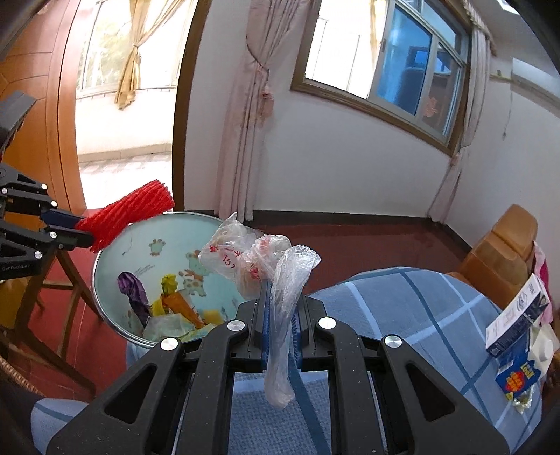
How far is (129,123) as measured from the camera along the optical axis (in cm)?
195.4

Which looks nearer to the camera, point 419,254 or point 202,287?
point 202,287

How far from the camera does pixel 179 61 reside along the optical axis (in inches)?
70.88

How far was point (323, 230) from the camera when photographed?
1.56 m

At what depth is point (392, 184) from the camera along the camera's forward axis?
158.3 cm

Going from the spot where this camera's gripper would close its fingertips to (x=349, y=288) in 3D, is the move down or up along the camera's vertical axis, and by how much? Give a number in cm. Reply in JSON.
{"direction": "down", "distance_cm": 3.3}

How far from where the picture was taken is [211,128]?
0.95 m

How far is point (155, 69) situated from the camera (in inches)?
67.48

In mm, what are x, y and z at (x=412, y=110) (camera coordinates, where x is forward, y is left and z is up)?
(1285, -1084, 960)

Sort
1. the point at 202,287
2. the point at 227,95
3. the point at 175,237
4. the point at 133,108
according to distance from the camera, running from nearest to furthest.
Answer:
the point at 175,237 → the point at 202,287 → the point at 227,95 → the point at 133,108

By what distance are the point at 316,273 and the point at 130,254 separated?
3.374ft

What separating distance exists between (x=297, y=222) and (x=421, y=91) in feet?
5.02

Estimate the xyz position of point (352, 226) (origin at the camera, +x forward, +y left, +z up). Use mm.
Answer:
(1705, -625, 28)

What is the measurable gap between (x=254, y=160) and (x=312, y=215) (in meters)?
0.66

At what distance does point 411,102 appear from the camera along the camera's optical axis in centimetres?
124.4

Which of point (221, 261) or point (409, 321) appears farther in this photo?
point (409, 321)

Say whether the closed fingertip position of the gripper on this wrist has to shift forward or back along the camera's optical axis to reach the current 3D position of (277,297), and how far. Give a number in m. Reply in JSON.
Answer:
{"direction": "back", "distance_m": 0.029}

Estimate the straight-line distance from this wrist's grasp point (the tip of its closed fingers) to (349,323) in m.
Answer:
0.12

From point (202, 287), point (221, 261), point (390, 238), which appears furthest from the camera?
point (390, 238)

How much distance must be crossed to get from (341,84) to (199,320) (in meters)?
1.38

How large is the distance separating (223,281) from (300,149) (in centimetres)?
102.7

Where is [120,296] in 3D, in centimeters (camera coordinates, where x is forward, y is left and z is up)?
(24.0, 22.6, -9.7)

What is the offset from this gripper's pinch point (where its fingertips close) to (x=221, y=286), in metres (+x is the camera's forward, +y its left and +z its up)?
(0.244, 0.102, -0.066)

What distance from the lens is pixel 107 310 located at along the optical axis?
0.539 feet

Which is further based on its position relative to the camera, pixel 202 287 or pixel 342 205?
pixel 342 205

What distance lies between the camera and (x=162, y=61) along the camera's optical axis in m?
1.69

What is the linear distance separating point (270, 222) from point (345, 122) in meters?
0.81
